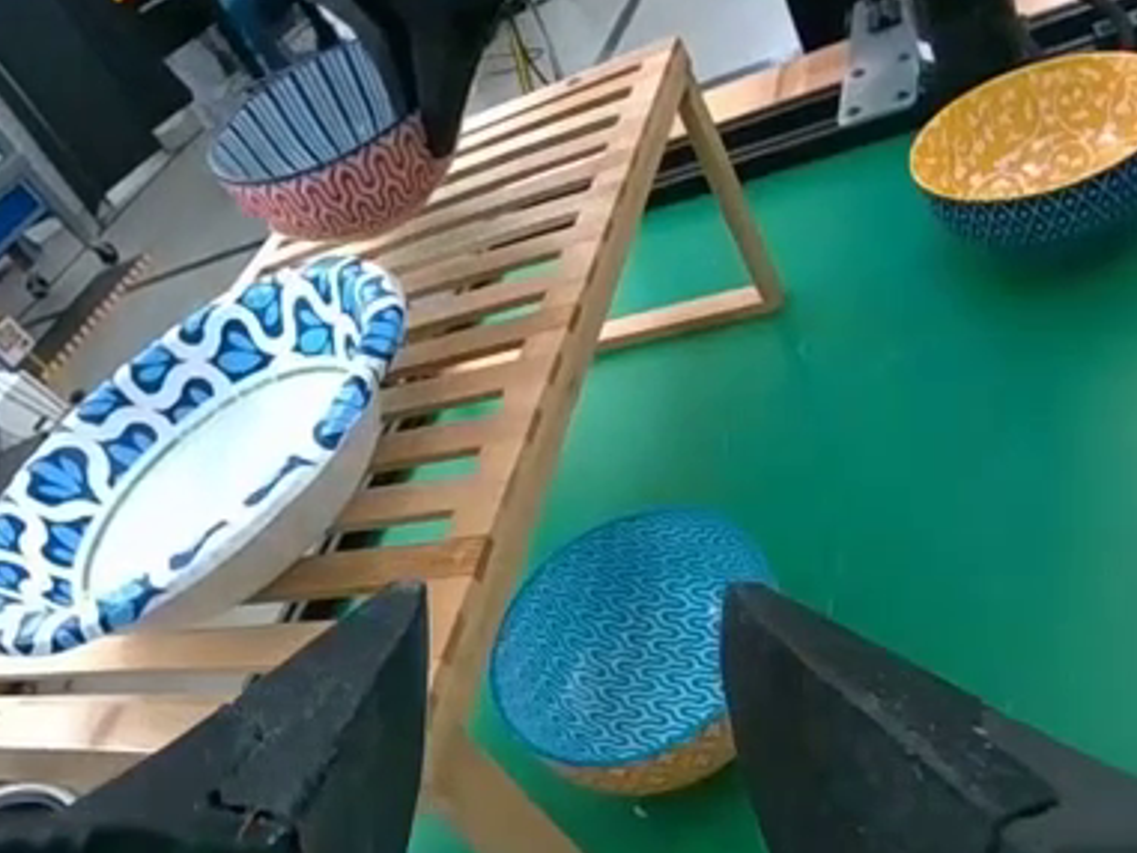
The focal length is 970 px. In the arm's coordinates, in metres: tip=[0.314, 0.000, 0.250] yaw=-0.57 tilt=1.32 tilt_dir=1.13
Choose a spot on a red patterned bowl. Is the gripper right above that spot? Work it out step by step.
Red patterned bowl: pixel (317, 174)
Where the gripper would land: below the image
Error right in the image ≈ -0.097 m
Error up in the image ≈ 0.302 m
Image right, in the arm's axes = (cos(yaw), sin(yaw)) = (cos(-0.57), sin(-0.57)) = (0.842, -0.540)
Image up, in the arm's axes = (-sin(yaw), cos(yaw)) = (0.540, 0.842)
Move = error right · image right + error up · image up = -0.097 · (0.842, -0.540) + 0.302 · (0.540, 0.842) = (0.081, 0.307) m
Goal = tip + move = (0.314, 0.000) + (0.081, 0.307) = (0.395, 0.307) m
Distance to move = √(0.081² + 0.307²) = 0.318 m
Lined up (within 0.02 m)? 0.318 ≥ 0.02, so no
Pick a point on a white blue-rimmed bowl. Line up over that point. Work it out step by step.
White blue-rimmed bowl: pixel (192, 478)
Where the gripper would land: below the image
Error right in the image ≈ -0.184 m
Error up in the image ≈ 0.226 m
Image right, in the arm's axes = (cos(yaw), sin(yaw)) = (cos(-0.57), sin(-0.57)) = (0.842, -0.540)
Image up, in the arm's axes = (-sin(yaw), cos(yaw)) = (0.540, 0.842)
Move = error right · image right + error up · image up = -0.184 · (0.842, -0.540) + 0.226 · (0.540, 0.842) = (-0.033, 0.290) m
Goal = tip + move = (0.314, 0.000) + (-0.033, 0.290) = (0.281, 0.290) m
Distance to move = √((-0.033)² + 0.290²) = 0.292 m
Lined up before the move (within 0.02 m)? 0.292 ≥ 0.02, so no
